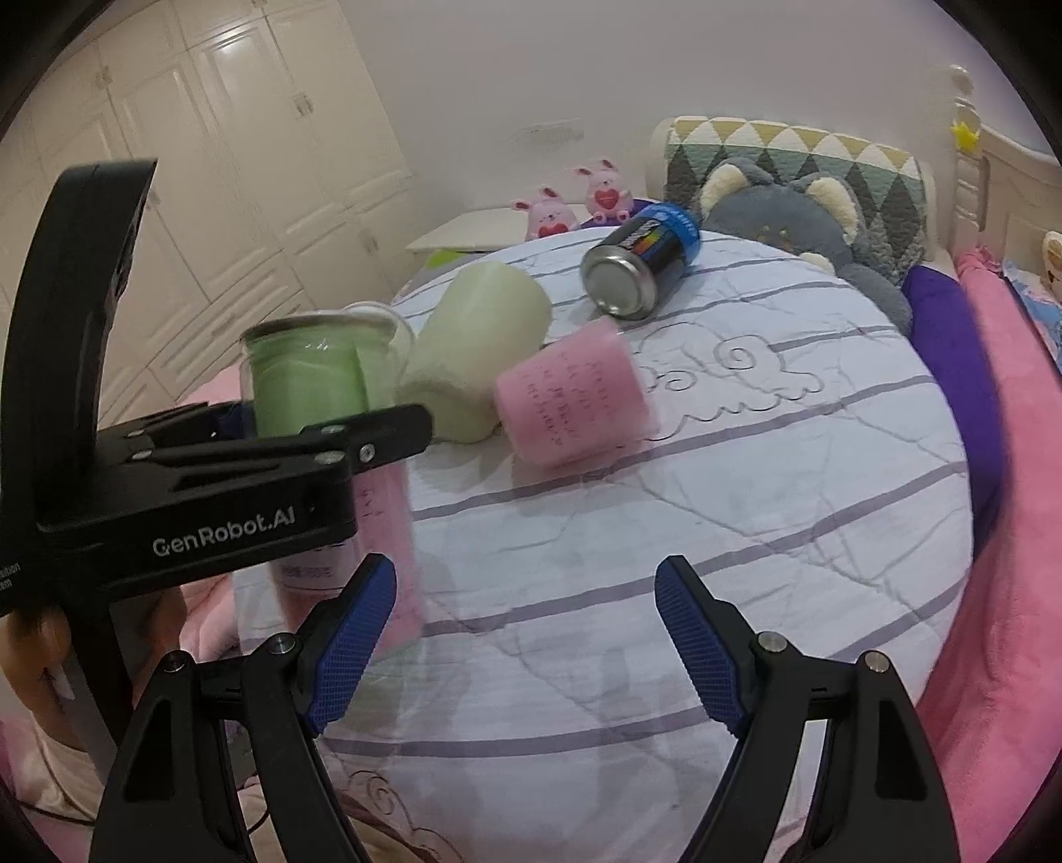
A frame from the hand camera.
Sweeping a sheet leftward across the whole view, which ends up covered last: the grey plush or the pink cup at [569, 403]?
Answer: the pink cup
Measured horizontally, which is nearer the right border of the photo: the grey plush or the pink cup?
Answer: the grey plush
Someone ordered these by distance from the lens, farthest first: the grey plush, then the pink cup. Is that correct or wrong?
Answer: correct
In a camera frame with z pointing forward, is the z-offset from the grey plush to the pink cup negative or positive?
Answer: negative
